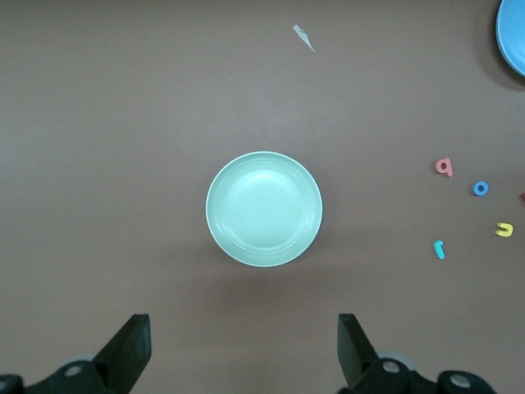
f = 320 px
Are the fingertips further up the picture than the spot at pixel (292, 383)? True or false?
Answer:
True.
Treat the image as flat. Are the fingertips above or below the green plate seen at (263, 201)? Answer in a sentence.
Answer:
In the image, the fingertips are below the green plate seen at (263, 201).
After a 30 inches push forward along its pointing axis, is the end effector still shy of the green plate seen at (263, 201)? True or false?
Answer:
False
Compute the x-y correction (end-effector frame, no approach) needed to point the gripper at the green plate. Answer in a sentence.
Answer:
Move 0.3 inches to the right and 1.0 inches up to align with the green plate.
